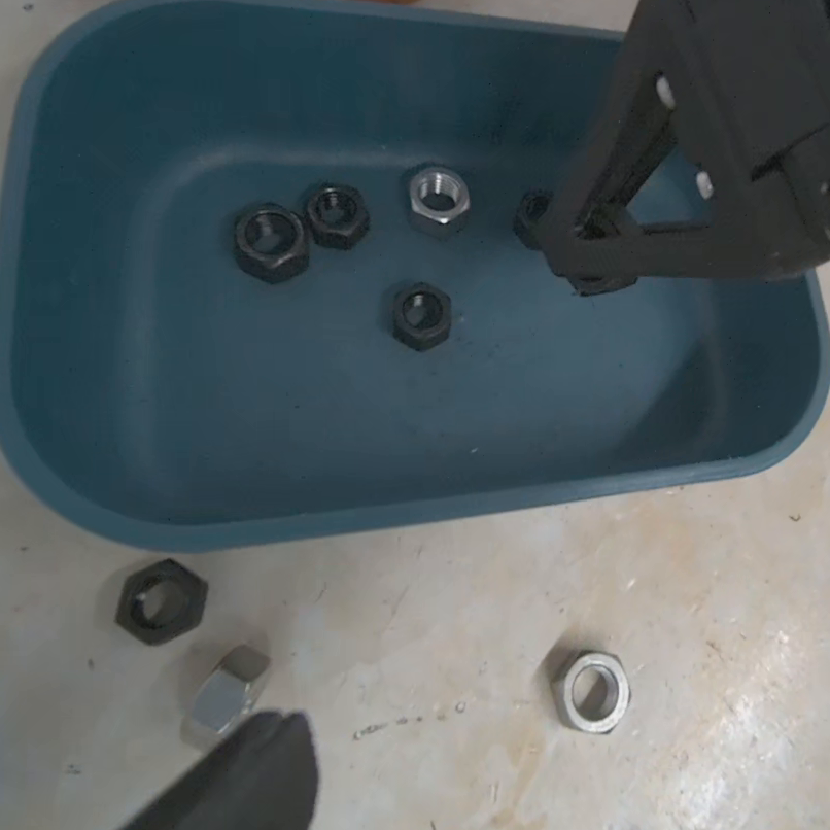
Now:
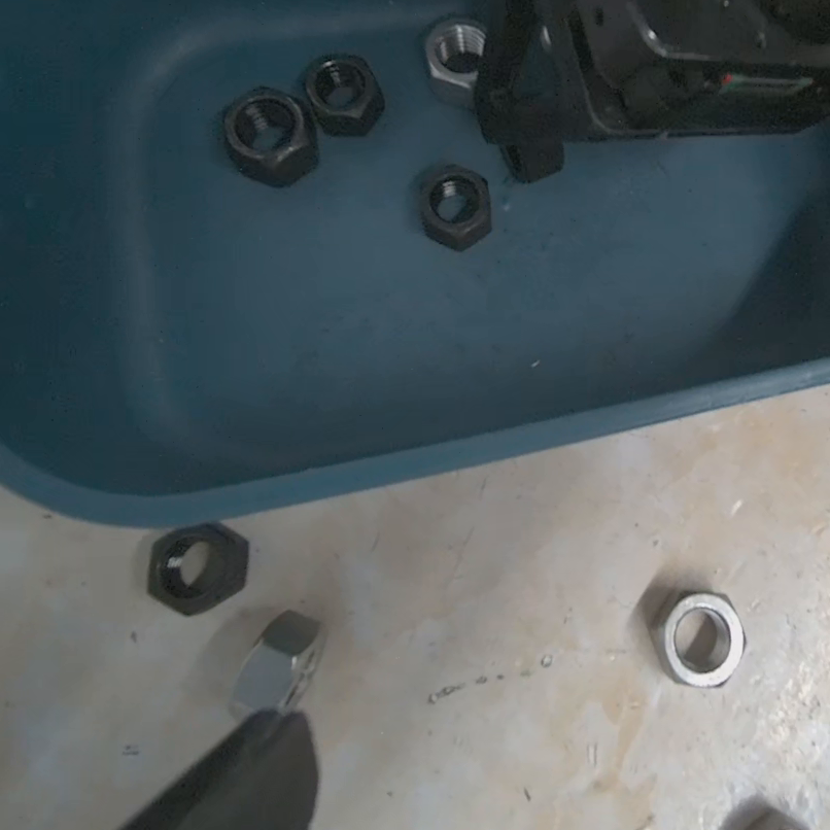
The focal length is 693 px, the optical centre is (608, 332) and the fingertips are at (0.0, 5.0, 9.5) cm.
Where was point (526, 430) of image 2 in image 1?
[467, 499]
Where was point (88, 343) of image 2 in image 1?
[94, 396]
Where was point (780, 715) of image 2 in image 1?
[654, 765]
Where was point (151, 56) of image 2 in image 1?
[178, 167]
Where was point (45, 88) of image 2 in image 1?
[98, 185]
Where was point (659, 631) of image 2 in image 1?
[559, 684]
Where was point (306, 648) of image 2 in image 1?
[256, 679]
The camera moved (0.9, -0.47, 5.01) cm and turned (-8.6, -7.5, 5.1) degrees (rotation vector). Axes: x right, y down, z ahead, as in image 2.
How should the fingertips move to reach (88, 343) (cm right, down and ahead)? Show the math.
In image 1: (94, 396)
Lens distortion: small
With the camera's turn undone = (94, 396) rotated by (8.6, 7.5, -5.1) degrees = (228, 329)
Shift in x = 228 − 88 = 140 px
Pixels from centre = 228 − 608 = -380 px
Depth = (focal length × move right − pixels from centre × move ahead) ÷ shift = (693 × 0.9 − (-380) × 5.01) ÷ 140 = (623.7 − (-1903.8)) ÷ 140 = 2527.5 ÷ 140 = 18.1 cm
Right of the camera = (x − centre x) × depth ÷ focal length = (88 − 608) × 18.1 ÷ 693 = -13.6 cm
Down from the camera = (y − centre y) × depth ÷ focal length = (343 − 332) × 18.1 ÷ 693 = 0.3 cm
Offset = (right, down, depth) − fingertips = (-13.6, 0.3, 18.1) − (0.0, 5.0, 9.5) = (-13.6, -4.7, 8.6) cm
Between the fingers? no
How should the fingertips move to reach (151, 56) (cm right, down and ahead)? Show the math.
In image 1: (178, 167)
Lens distortion: small
With the camera's turn undone = (178, 167) rotated by (8.6, 7.5, -5.1) degrees = (263, 103)
Shift in x = 263 − 151 = 112 px
Pixels from centre = 263 − 608 = -345 px
Depth = (focal length × move right − pixels from centre × move ahead) ÷ shift = (693 × 0.9 − (-345) × 5.01) ÷ 112 = (623.7 − (-1728.45)) ÷ 112 = 2352.15 ÷ 112 = 21.0 cm
Right of the camera ≈ -13.9 cm
Down from the camera ≈ -7.9 cm
Offset = (right, down, depth) − fingertips = (-13.9, -7.9, 21.0) − (0.0, 5.0, 9.5) = (-13.9, -12.9, 11.5) cm
Between the fingers? no
